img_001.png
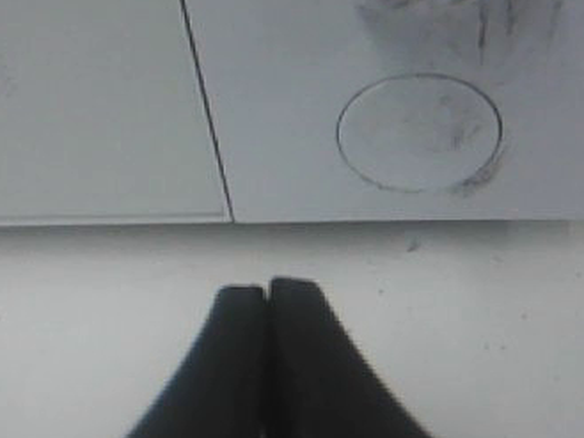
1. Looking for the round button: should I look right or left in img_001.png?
right
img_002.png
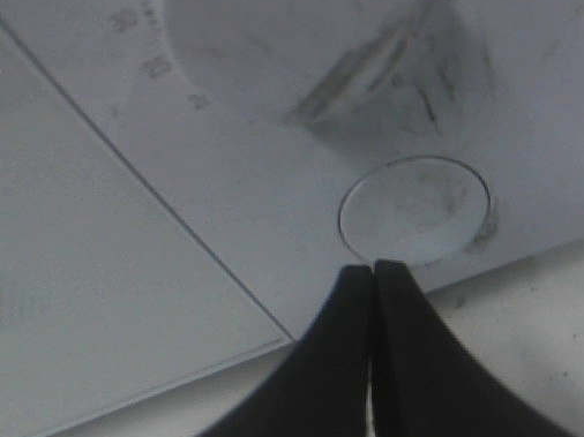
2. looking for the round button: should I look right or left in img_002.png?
right
